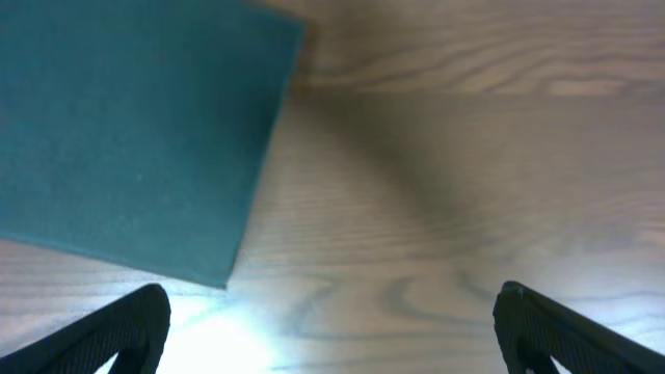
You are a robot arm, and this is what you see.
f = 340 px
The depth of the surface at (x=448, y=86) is 34.8 cm.
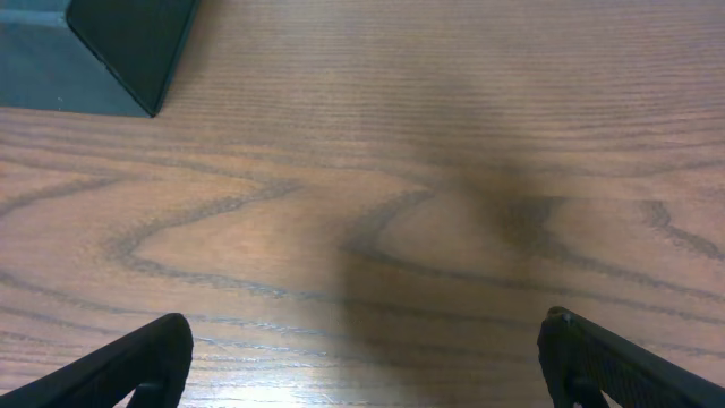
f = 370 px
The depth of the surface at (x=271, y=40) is 26.9 cm.
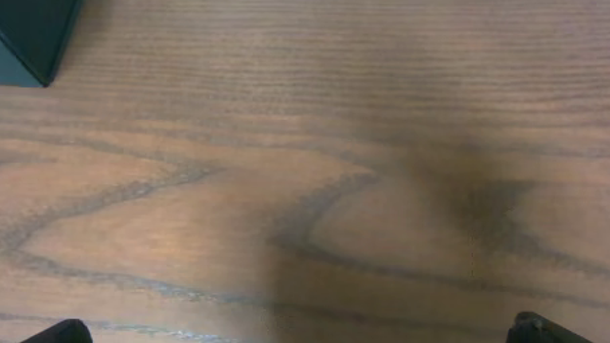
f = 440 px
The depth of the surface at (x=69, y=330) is 8.5 cm.
